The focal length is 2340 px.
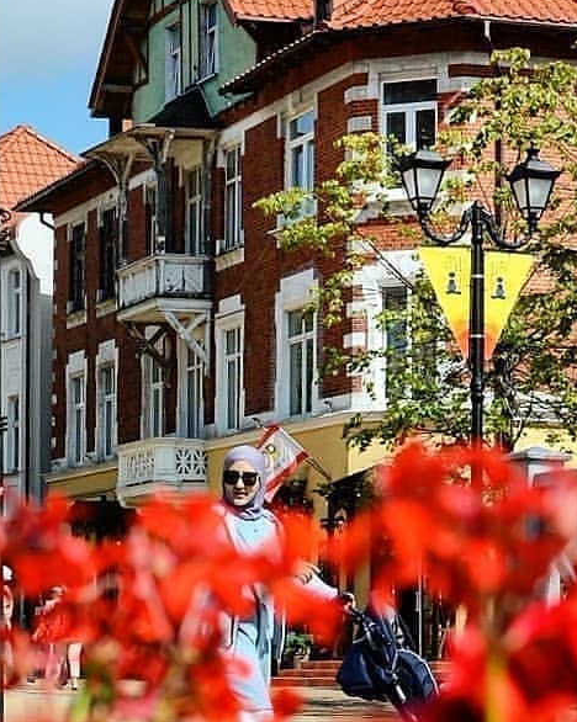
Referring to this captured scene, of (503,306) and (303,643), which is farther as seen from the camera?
(303,643)

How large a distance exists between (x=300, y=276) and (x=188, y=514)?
3684cm

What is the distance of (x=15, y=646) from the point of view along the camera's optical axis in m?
2.08

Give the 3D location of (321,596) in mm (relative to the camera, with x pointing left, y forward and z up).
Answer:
(-30, 2193, -220)

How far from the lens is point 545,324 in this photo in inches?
1056

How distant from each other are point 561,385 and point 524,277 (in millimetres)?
7299

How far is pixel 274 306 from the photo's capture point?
40.1 metres

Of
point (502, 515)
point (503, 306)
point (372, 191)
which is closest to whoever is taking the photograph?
point (502, 515)

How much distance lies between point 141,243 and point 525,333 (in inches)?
822

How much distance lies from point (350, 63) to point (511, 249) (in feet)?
43.3

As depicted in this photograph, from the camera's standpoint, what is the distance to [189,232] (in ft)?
145

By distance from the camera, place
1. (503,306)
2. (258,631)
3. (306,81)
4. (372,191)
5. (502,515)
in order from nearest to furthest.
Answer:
(502,515)
(258,631)
(503,306)
(372,191)
(306,81)

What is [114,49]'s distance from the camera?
152 ft

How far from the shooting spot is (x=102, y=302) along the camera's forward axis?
4915 cm

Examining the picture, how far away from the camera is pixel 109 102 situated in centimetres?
4715

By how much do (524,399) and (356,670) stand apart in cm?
1693

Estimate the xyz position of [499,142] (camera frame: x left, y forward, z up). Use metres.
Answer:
(-2.35, 26.27, 2.44)

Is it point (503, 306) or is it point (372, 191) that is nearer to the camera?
point (503, 306)

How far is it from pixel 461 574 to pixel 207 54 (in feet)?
138

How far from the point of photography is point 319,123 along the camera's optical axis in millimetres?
38158

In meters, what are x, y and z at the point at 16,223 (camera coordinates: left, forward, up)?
(7.03, 60.29, 3.56)

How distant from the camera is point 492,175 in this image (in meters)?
33.7

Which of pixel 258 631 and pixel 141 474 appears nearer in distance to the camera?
pixel 258 631
